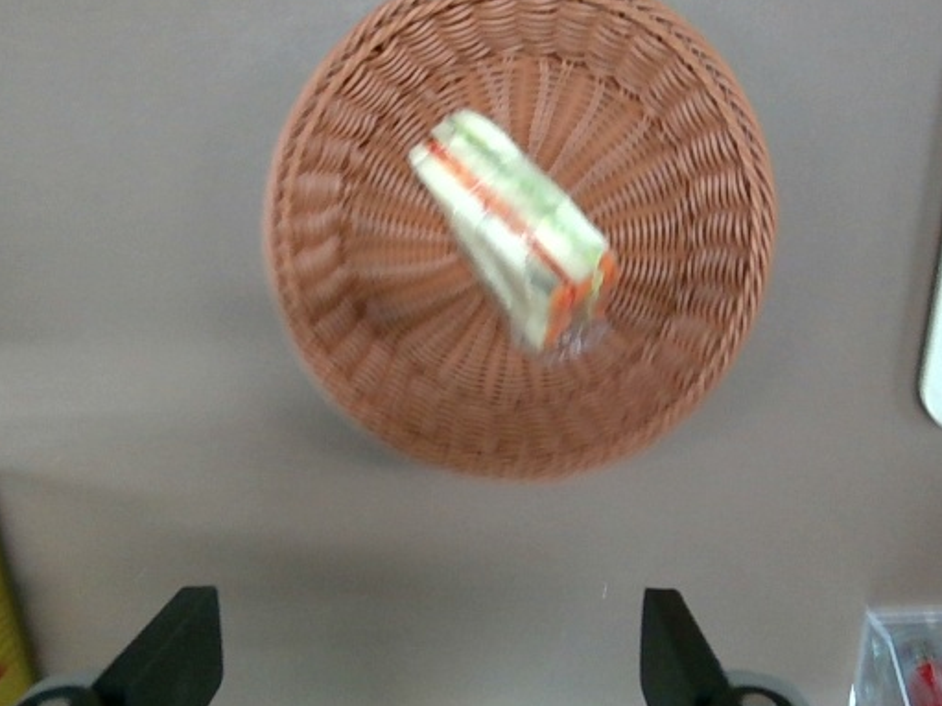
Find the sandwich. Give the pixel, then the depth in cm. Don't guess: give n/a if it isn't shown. (515, 257), 34.8 cm
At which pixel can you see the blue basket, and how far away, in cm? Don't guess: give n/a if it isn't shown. n/a
